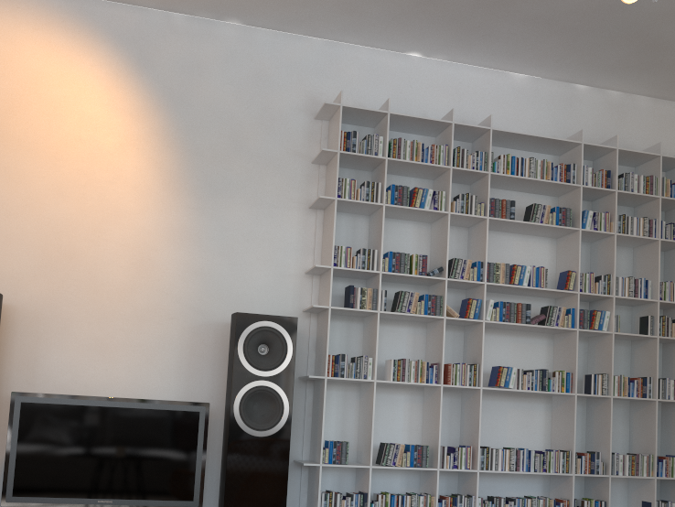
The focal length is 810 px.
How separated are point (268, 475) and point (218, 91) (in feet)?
6.09

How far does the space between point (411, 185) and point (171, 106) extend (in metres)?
1.25

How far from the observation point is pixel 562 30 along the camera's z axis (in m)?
3.99

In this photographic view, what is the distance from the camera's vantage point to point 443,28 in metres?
4.04

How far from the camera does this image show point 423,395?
4.02 m

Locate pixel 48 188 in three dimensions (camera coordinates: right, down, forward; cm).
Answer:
(-131, -29, 374)

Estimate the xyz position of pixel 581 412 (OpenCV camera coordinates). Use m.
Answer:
(1.30, 0.84, 4.23)

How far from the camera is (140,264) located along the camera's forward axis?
3.78 metres

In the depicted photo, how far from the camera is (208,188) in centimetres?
393

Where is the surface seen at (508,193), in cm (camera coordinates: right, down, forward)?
(91, -31, 434)

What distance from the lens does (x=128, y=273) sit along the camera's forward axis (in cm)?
376

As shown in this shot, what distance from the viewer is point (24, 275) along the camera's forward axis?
12.0 feet

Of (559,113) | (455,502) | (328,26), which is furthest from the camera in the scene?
(559,113)

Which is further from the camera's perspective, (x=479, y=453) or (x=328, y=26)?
(x=328, y=26)

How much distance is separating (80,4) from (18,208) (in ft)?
3.33

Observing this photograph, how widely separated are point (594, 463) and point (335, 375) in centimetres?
142

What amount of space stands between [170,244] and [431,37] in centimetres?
164

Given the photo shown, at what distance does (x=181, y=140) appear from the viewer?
3.94m

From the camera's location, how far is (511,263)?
169 inches

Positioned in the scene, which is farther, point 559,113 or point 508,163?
point 559,113

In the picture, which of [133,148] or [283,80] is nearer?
[133,148]

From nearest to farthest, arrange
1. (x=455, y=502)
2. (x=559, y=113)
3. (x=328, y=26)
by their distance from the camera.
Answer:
(x=455, y=502) → (x=328, y=26) → (x=559, y=113)

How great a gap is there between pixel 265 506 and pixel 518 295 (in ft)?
5.74
